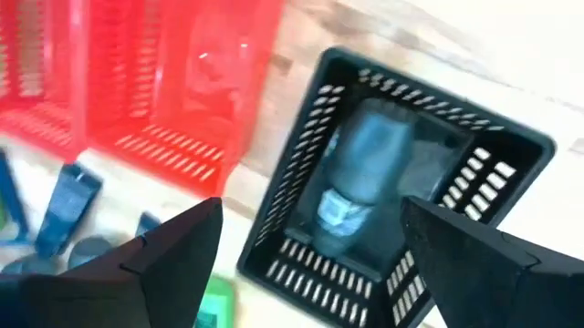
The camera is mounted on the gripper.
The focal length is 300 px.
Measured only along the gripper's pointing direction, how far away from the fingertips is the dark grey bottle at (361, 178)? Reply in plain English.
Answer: 2.3in more.
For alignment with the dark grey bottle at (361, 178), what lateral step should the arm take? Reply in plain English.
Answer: I'd say 1.2in to the right.
